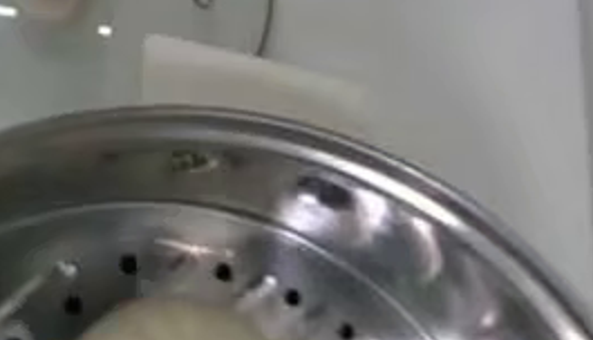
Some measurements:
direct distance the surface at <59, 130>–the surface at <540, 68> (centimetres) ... 40.0
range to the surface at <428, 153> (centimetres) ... 50.2
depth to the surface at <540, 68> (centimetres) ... 55.8
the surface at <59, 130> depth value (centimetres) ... 25.0
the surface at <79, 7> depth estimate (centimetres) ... 43.9
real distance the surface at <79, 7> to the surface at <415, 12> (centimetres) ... 22.9
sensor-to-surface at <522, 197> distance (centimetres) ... 51.8
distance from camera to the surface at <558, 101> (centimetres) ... 55.5
